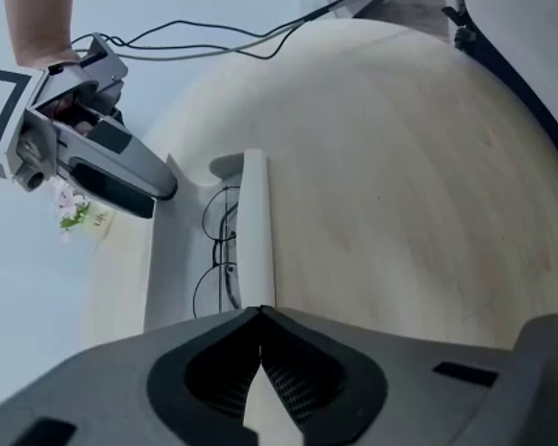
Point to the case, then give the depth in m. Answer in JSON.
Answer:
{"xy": [256, 227], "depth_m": 0.138}

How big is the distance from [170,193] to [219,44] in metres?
1.28

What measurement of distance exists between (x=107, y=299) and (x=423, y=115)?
47.0cm

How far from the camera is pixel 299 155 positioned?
15.5cm

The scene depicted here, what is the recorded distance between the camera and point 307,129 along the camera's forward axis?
0.528 feet

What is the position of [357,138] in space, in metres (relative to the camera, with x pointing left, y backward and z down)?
(-0.058, -0.133, -0.059)

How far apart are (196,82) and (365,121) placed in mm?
525

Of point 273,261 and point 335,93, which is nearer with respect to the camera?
point 273,261

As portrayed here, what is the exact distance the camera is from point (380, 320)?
0.09m

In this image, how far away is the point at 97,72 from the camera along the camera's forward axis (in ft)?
0.31

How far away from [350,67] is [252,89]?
0.14 m

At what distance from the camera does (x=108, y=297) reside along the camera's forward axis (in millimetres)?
257

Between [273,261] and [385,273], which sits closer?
[385,273]

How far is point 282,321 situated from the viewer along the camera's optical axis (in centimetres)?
9.1

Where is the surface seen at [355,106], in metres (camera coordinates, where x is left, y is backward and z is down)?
(-0.065, -0.144, -0.094)

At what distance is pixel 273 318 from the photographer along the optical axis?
0.304 feet

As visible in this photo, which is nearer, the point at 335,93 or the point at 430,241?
the point at 430,241

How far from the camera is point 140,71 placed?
737 mm
